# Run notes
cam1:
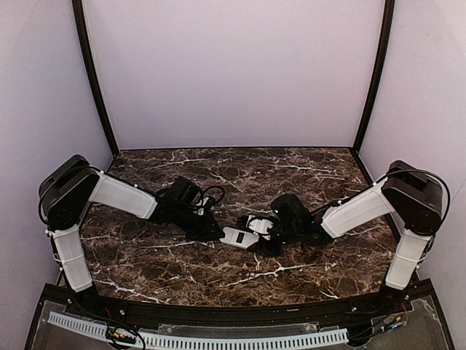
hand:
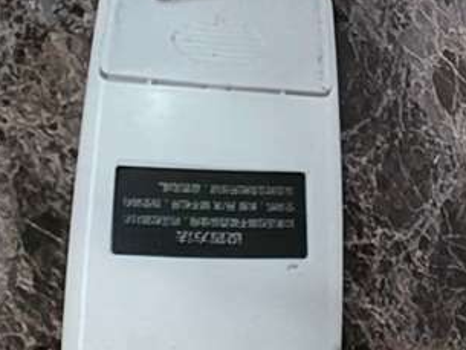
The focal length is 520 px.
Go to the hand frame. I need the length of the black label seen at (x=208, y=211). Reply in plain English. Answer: It's 3.7 centimeters long.
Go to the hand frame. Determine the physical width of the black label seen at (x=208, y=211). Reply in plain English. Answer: 1.7 centimeters or so.
